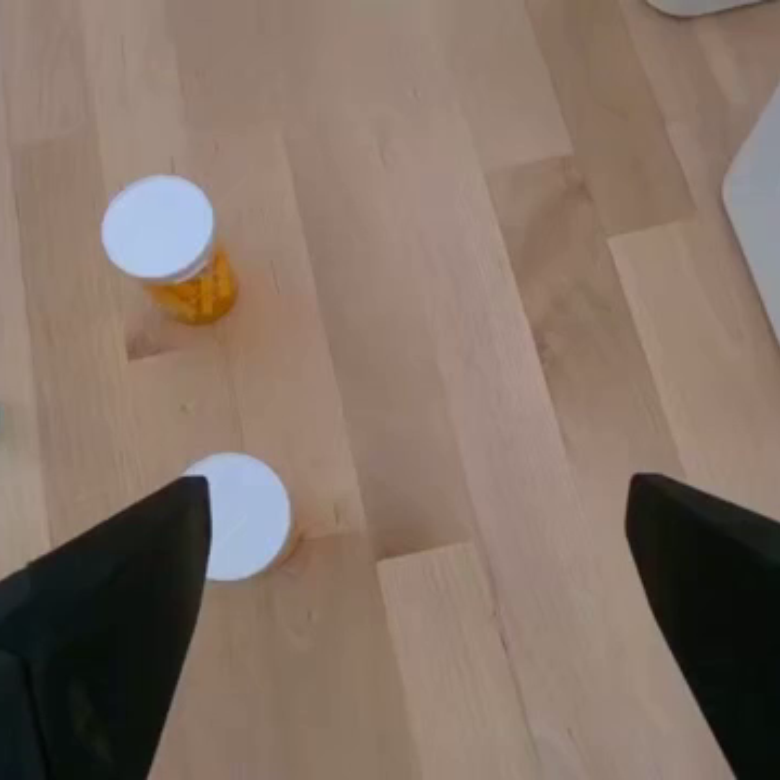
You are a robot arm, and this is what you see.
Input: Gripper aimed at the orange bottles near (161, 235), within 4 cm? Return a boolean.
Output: false
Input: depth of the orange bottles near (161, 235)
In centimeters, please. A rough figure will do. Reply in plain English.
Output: Looking through the camera, the orange bottles near (161, 235) is about 28 cm away.
